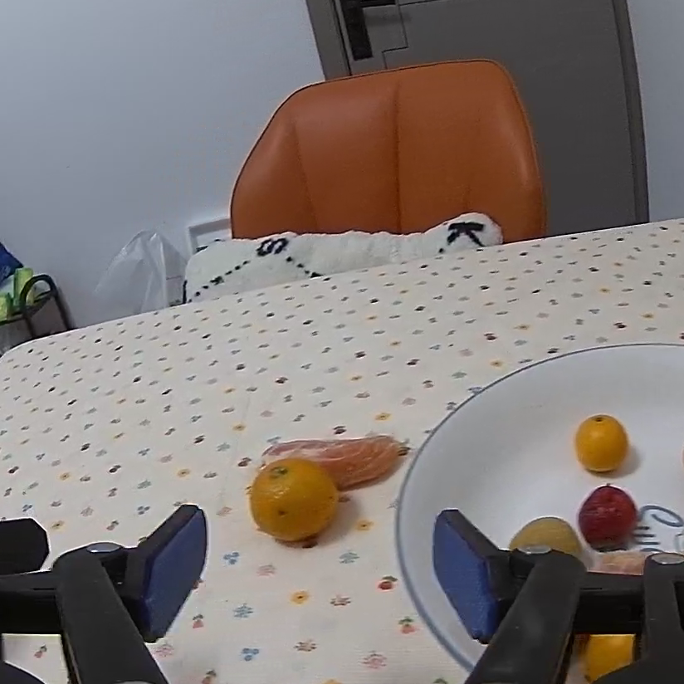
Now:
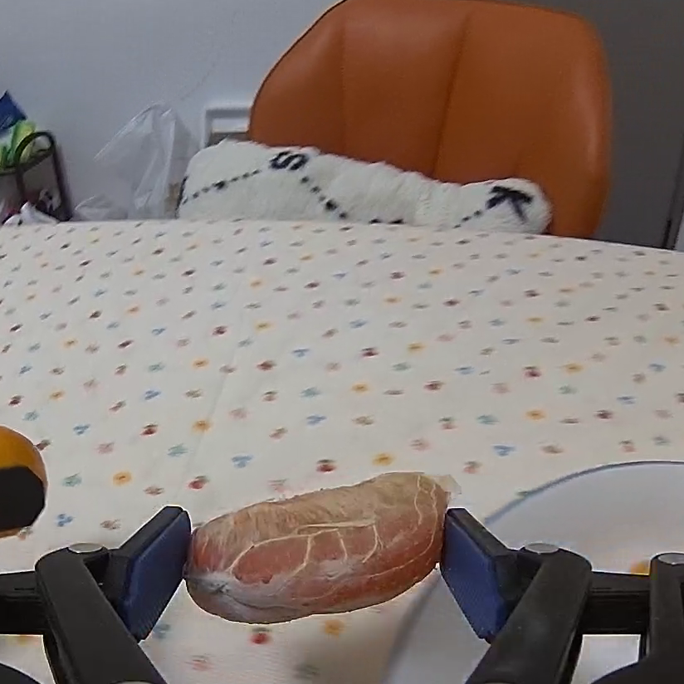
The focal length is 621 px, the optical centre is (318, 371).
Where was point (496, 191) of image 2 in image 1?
[452, 228]
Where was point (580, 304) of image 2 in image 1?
[525, 284]
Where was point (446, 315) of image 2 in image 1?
[416, 318]
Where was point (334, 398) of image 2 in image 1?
[337, 387]
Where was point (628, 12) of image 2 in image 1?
[549, 45]
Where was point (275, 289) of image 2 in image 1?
[277, 331]
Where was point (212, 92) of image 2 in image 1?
[191, 210]
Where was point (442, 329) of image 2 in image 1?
[414, 327]
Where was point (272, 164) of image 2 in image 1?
[258, 253]
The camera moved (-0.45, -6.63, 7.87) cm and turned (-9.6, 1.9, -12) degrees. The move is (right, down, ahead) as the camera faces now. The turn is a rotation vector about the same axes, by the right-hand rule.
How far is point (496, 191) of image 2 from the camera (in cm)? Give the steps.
In image 1: (452, 228)
Lens distortion: too large to triangulate
Depth by eye ≈ 61.6 cm
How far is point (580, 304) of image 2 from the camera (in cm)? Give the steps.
In image 1: (525, 284)
Lens distortion: too large to triangulate
Depth by eye ≈ 37.1 cm
